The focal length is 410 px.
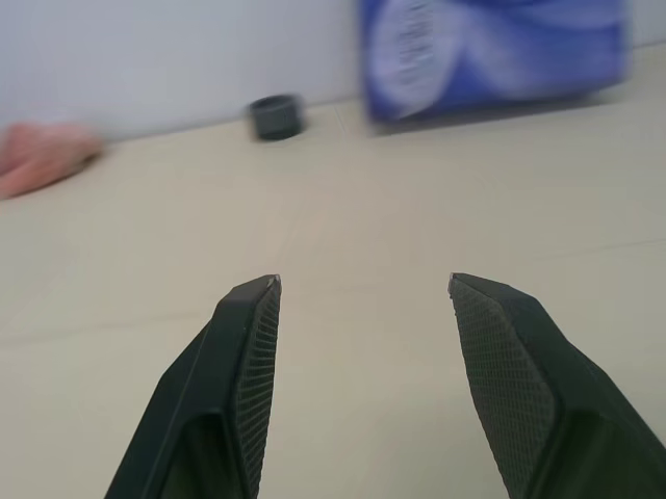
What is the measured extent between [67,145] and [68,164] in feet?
0.076

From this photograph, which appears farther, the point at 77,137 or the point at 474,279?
the point at 77,137

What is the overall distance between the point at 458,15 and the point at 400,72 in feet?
0.234

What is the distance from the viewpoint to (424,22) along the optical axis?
37.6cm

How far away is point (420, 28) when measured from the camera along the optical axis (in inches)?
14.85

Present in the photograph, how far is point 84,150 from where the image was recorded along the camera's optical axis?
0.501 meters

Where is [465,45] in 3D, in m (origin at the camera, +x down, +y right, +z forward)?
(-0.190, 0.121, 0.376)

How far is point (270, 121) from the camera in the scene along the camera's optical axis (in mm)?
453

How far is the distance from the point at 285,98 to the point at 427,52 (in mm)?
173

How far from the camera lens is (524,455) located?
0.066 metres

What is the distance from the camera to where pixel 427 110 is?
0.399 m

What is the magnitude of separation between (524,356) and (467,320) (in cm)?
2.5

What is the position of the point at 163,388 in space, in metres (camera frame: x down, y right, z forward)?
(0.022, -0.027, 0.064)

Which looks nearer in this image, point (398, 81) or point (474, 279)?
point (474, 279)

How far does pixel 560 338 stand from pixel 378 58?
374 millimetres

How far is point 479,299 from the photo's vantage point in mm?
83

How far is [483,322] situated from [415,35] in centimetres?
36.9

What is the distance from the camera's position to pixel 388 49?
0.383 meters

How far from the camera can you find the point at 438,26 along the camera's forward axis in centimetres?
37.5

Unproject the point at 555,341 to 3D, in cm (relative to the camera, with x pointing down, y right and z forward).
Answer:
(1.5, 3.6, 6.7)
